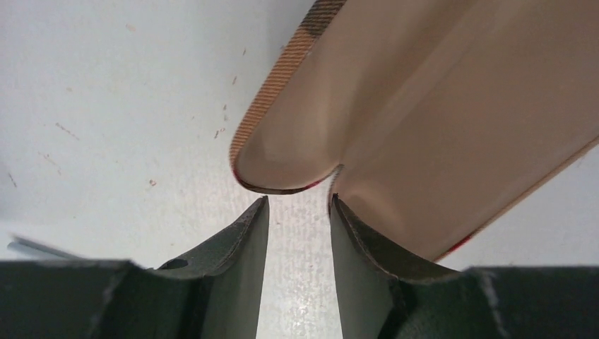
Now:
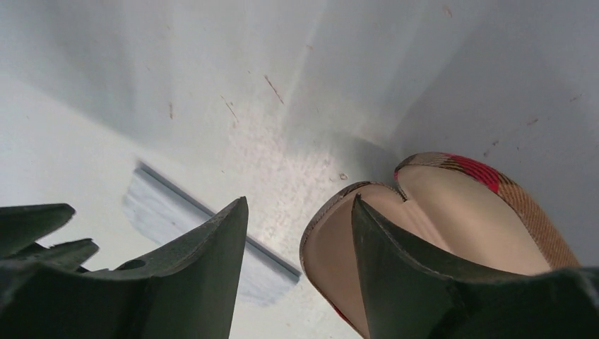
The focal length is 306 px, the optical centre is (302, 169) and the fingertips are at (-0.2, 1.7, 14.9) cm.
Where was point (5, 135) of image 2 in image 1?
out of view
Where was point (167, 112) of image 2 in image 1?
[10, 183]
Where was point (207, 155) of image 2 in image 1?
[56, 207]
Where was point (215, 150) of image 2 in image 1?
[59, 200]
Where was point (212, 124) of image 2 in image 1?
[45, 179]
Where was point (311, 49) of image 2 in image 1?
[71, 90]
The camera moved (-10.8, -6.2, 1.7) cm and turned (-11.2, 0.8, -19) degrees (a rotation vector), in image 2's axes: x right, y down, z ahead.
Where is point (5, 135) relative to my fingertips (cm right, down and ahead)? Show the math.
In image 1: out of view, so can't triangulate
Depth by eye: about 23.7 cm
Right of the camera: about -23.3 cm
Down from the camera: about -2.6 cm
From the fingertips = (right, down, depth) - fingertips = (-23.3, -2.6, 23.7) - (-0.2, 1.7, 14.9) = (-23.1, -4.3, 8.8) cm
Between the fingers? no
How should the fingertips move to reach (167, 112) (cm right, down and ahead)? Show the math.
In image 1: (10, 183)
Lens distortion: small
Corrected for the turn = (10, 183) rotated by (11.2, -0.8, 19) degrees = (11, 21)
Disparity in x = 11 - 167 = -156 px
Pixels from centre = 11 - 302 = -291 px
Depth = (focal length * move right - pixels from centre * move ahead) / disparity = (306 * (-10.8) - (-291) * 1.7) / (-156) = (-3304.8 - (-494.7)) / (-156) = -2810.1 / (-156) = 18.0 cm
Right of the camera = (x - centre x) * depth / focal length = (167 - 302) * 18.0 / 306 = -7.9 cm
Down from the camera = (y - centre y) * depth / focal length = (112 - 169) * 18.0 / 306 = -3.4 cm
From the fingertips = (right, down, depth) - fingertips = (-7.9, -3.4, 18.0) - (-0.2, 1.7, 14.9) = (-7.7, -5.1, 3.1) cm
Between the fingers? no
